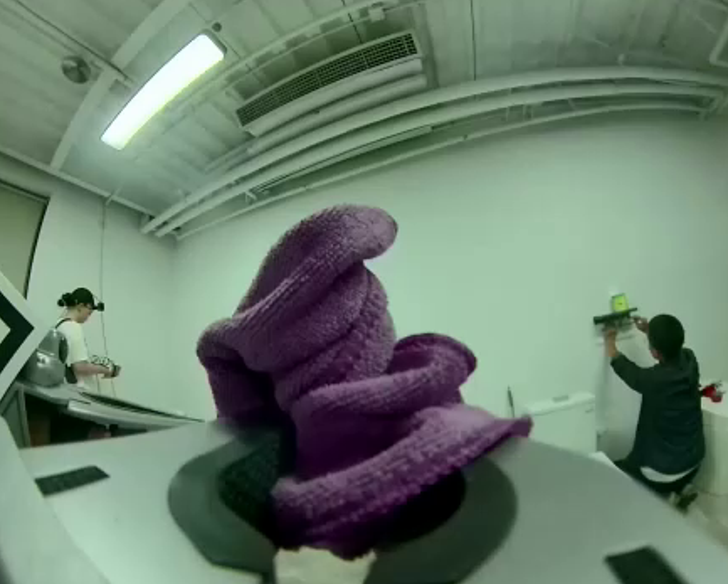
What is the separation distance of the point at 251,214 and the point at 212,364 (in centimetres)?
291.4

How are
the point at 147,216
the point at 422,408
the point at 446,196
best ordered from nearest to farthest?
the point at 422,408 → the point at 446,196 → the point at 147,216

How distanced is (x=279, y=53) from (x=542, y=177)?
2115 mm

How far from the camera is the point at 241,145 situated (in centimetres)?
203.1

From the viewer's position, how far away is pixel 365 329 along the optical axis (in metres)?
0.091

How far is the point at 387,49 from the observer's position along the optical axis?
1.200 meters

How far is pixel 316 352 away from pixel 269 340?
17 mm

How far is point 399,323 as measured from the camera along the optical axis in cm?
185.1

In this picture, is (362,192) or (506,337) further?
(362,192)

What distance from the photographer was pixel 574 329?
4.689 feet

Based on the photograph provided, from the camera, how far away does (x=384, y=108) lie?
1525mm

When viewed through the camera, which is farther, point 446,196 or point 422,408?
point 446,196

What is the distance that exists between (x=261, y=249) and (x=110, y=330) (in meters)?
2.035

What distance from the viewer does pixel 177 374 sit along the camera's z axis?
263.8 cm

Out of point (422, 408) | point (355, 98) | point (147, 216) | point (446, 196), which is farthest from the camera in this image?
point (147, 216)

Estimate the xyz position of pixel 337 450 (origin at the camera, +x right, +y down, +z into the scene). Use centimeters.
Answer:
(-0.8, 5.1, 7.4)

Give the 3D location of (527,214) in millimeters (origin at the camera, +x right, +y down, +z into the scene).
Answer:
(1196, -547, 1643)

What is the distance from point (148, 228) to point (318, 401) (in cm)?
363.4

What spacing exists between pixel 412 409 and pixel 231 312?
275.1 cm

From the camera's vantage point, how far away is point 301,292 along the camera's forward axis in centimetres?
8.3

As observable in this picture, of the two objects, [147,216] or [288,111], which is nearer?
[288,111]

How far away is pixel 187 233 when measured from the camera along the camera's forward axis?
2.846 metres

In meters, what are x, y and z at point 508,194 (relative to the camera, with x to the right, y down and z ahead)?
(1.100, -0.719, 1.709)
